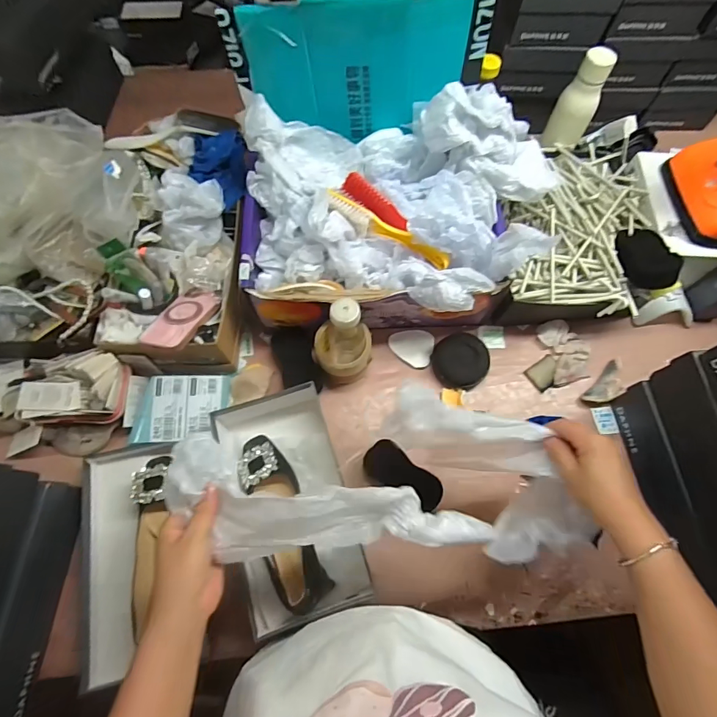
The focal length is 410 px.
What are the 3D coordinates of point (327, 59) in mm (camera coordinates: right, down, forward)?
(-44, -422, 582)

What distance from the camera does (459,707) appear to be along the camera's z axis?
0.816ft

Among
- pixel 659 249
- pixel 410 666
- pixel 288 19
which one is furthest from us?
pixel 659 249

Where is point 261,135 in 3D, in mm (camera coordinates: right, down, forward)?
(-142, -328, 606)

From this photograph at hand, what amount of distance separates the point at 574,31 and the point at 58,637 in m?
1.235

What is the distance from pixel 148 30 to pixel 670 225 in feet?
7.680

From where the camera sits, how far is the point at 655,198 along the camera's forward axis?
2.307 ft

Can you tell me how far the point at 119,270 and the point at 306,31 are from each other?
426 millimetres

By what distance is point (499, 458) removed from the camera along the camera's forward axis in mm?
481

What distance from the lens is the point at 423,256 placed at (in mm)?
623

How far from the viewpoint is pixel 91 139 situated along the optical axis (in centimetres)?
63.4

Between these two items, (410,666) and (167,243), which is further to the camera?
(167,243)

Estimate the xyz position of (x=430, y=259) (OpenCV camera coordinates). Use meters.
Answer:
(0.107, -0.148, 0.617)

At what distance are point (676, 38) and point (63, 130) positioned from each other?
104.3 centimetres

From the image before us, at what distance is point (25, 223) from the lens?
0.630 m

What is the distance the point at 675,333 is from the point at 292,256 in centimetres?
73.2

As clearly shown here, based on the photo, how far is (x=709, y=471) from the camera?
51.0 cm

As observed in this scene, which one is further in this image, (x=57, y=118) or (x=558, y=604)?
(x=57, y=118)

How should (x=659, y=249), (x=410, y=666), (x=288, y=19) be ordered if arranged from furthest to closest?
(x=659, y=249) > (x=288, y=19) > (x=410, y=666)

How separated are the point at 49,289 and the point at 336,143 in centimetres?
50.6

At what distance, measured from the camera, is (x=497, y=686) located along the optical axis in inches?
14.61

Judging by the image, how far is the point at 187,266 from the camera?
663mm

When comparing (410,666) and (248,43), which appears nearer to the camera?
(410,666)
